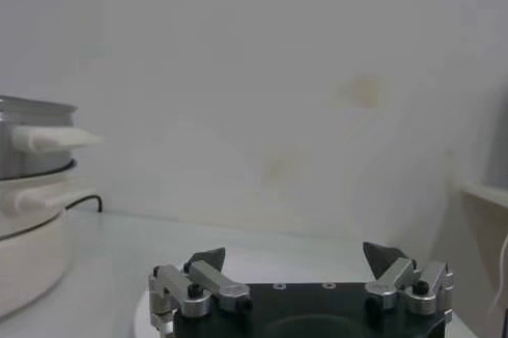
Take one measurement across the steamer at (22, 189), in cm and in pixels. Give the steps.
Physical span: about 21.8 cm
Opposite edges: (22, 99), (22, 307)
Apparent span = 307 - 99 = 208 px
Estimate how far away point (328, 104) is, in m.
0.71
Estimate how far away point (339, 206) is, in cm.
74.4
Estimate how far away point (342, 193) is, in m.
0.74
